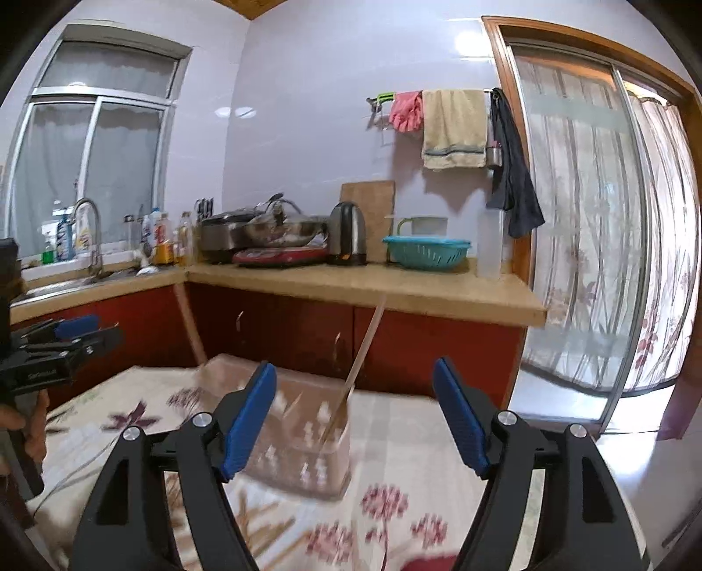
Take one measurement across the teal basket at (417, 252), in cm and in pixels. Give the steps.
True span ≈ 25.4 cm
Edges: (390, 252), (466, 254)
Apparent span = √((466 − 390)² + (254 − 252)²) = 76 px
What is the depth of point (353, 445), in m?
0.363
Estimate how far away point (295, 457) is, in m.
0.241
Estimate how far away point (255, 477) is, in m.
0.276
